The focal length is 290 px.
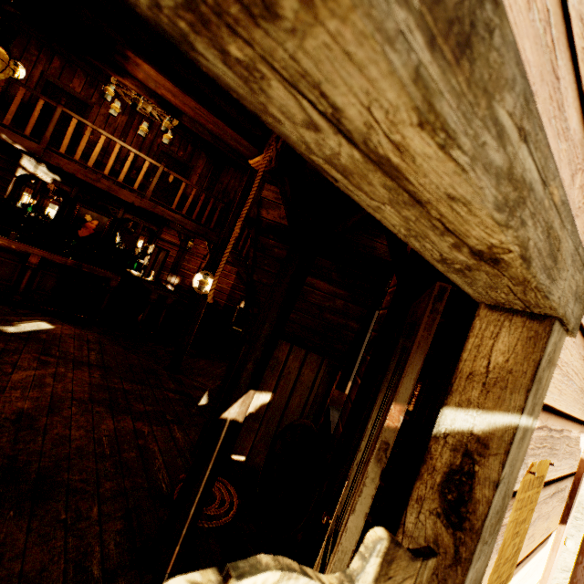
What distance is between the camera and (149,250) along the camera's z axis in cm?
864

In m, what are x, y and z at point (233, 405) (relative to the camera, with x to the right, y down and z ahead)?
(-0.40, 0.77, 1.97)

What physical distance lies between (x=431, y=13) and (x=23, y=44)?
467 inches

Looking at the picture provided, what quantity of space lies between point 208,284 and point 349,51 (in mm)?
5476

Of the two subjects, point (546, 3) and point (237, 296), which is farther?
point (237, 296)

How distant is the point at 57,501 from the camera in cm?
210

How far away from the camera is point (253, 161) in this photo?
204 cm

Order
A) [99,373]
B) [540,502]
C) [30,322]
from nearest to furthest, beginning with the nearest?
[540,502], [99,373], [30,322]

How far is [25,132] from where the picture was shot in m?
6.43

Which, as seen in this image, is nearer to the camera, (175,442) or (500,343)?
(500,343)

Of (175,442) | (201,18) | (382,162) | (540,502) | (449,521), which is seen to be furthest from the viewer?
(175,442)

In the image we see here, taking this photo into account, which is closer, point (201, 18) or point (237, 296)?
point (201, 18)

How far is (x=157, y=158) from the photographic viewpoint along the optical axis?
31.8ft

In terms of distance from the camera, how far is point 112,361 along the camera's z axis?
4.82 metres

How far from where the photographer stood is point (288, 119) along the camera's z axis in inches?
11.9

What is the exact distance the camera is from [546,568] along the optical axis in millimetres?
1455

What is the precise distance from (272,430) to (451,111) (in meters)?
3.40

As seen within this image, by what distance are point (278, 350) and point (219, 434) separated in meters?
1.39

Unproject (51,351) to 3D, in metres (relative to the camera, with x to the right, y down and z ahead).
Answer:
(-3.56, 0.89, 4.33)

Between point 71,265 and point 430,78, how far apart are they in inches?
285

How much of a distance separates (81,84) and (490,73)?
11.6 m

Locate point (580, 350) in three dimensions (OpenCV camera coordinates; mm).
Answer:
(946, 193, 956)

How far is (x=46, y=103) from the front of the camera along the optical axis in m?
8.07
